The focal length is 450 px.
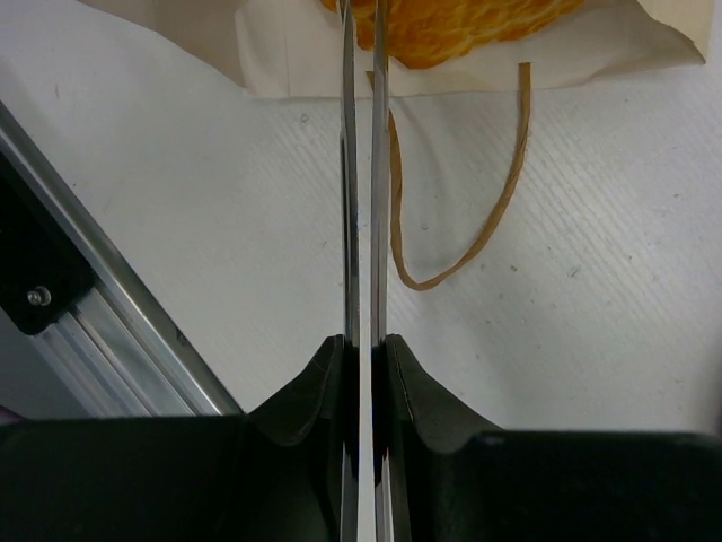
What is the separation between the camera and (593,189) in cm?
21.2

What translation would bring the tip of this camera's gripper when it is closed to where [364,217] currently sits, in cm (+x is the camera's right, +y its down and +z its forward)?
(-0.1, -5.0, 8.7)

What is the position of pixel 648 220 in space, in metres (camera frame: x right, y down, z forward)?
(0.133, -0.027, 0.210)

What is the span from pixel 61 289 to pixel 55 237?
3.3 cm

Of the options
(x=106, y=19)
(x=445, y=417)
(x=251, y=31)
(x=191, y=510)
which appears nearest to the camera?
(x=191, y=510)

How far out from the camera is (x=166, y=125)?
250 mm

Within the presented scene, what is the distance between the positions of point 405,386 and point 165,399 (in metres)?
0.25

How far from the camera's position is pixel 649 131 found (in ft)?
0.66

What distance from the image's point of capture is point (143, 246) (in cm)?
27.1

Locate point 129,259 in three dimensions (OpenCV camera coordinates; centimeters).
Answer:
(-15.0, -1.2, 27.5)

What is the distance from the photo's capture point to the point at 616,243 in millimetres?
215

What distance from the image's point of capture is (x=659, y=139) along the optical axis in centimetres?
20.1

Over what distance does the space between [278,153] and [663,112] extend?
188 millimetres

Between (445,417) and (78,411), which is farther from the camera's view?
(78,411)

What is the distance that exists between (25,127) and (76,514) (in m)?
0.33

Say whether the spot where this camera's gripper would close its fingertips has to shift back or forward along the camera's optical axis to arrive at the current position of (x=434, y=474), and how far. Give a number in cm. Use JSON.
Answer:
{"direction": "back", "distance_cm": 10.5}

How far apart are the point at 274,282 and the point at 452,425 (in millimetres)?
196

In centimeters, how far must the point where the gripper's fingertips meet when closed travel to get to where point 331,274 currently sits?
10.4

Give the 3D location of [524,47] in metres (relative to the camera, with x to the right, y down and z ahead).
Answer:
(0.071, -0.106, 0.203)

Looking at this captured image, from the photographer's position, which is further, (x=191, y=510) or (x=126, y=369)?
(x=126, y=369)

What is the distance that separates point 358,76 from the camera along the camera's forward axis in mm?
218

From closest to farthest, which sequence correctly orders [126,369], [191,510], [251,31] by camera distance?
[191,510]
[251,31]
[126,369]

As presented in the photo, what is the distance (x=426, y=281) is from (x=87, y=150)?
21.7 cm

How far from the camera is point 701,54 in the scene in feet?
0.62

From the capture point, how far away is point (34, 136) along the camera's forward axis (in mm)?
270

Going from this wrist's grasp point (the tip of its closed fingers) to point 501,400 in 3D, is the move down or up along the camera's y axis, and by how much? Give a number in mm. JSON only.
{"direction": "down", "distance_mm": 50}

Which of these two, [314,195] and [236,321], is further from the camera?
[236,321]
